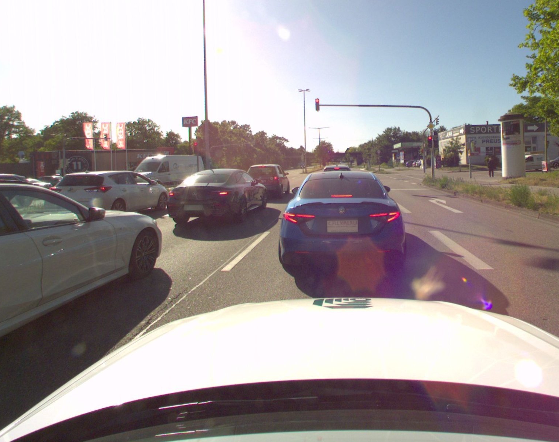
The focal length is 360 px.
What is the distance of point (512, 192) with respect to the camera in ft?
33.5

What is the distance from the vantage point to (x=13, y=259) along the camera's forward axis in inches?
136

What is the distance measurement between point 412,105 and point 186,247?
2049cm

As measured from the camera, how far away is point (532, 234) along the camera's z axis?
6881 millimetres

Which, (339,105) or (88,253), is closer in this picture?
(88,253)

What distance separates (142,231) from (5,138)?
99.2m

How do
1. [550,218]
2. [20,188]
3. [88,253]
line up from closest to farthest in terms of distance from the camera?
[20,188]
[88,253]
[550,218]

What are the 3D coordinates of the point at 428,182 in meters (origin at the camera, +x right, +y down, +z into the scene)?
(9.98, -2.45, 22.28)

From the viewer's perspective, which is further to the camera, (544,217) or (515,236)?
(544,217)

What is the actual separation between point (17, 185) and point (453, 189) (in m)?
17.0

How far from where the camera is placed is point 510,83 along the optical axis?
71.7 feet

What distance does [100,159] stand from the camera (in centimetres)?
7470

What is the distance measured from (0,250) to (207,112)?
24639mm

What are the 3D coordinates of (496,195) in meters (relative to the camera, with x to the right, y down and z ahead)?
(7.93, -0.86, 11.95)

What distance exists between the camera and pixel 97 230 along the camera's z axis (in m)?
4.46

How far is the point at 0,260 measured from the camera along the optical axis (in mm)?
3348

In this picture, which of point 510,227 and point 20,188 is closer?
point 20,188

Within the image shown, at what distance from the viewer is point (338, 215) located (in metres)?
4.70

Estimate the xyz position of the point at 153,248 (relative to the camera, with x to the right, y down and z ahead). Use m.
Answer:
(-1.74, 0.35, 5.65)

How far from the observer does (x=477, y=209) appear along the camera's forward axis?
10.8 meters

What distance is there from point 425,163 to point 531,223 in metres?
52.1

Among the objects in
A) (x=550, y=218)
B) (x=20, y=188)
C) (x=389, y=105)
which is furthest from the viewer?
(x=389, y=105)

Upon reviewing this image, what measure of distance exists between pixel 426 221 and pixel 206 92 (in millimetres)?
21499
